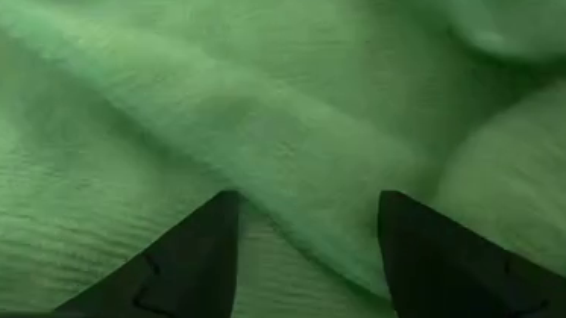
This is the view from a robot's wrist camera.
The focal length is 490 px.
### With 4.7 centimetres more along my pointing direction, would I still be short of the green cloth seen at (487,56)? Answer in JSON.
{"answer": false}

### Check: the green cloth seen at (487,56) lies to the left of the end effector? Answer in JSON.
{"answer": false}

